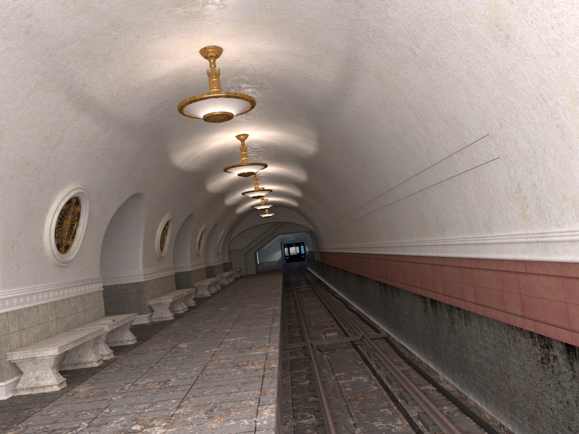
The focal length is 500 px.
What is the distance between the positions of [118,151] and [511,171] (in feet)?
19.9

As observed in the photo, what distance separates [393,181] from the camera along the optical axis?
858 centimetres

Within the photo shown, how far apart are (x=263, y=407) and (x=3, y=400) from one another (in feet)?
10.9

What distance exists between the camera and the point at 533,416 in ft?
16.7

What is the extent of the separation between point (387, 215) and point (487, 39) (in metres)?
6.41

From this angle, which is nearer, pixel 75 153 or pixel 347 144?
pixel 75 153

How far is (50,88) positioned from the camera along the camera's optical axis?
550cm

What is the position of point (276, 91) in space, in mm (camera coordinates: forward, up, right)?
(8214, 2052, -218)

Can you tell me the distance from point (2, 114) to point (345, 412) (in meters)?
5.85

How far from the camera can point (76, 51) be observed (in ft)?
17.3

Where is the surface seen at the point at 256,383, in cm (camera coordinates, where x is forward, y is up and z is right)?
(511, -170, -33)

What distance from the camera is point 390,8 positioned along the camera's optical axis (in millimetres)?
4521

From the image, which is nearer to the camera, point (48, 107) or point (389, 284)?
point (48, 107)

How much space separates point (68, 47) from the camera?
16.9ft

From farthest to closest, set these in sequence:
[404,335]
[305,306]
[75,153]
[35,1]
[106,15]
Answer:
[305,306]
[404,335]
[75,153]
[106,15]
[35,1]

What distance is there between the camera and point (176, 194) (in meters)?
13.2

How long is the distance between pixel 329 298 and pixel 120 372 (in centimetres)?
1415

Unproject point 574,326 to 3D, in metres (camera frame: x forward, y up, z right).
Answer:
(3.99, -0.88, 2.27)

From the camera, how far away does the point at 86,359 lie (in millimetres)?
7082

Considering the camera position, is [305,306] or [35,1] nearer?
[35,1]

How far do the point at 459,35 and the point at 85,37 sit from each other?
3.68m

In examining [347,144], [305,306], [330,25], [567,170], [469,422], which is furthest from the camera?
[305,306]

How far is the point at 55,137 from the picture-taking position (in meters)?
6.26
